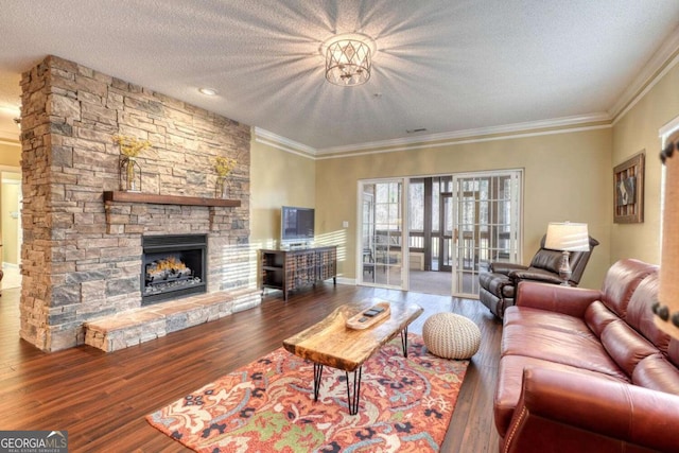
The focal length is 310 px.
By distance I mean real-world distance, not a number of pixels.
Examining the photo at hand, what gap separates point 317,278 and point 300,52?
3.73 m

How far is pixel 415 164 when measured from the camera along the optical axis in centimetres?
555

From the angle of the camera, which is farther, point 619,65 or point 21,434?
point 619,65

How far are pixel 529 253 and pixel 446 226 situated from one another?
3.62 meters

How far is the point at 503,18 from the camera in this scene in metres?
2.28

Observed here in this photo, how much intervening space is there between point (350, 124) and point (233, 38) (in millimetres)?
2439

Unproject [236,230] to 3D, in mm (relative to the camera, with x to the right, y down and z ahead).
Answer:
(-1567, 64, 4730)

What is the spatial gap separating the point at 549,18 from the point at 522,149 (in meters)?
2.77

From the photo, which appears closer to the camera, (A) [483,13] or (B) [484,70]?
(A) [483,13]

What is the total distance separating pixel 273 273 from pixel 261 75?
303 cm

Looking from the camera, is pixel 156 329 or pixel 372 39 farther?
pixel 156 329

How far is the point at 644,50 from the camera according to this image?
267 centimetres

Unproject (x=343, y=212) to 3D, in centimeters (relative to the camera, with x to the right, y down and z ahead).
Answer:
(7, -28, 629)

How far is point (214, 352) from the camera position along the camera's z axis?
294cm

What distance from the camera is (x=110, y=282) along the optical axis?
10.8ft

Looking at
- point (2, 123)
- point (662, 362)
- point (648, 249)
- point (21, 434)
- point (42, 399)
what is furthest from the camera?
point (2, 123)

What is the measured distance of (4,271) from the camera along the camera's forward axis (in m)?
6.57

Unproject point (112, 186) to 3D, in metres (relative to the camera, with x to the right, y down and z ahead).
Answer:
(-2.40, -0.43, 3.31)

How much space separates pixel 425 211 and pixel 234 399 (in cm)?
735

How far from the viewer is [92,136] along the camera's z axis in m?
3.14

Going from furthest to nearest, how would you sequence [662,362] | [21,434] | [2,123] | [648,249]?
1. [2,123]
2. [648,249]
3. [21,434]
4. [662,362]

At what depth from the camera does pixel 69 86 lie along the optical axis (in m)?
2.96

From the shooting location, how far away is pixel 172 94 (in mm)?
3770
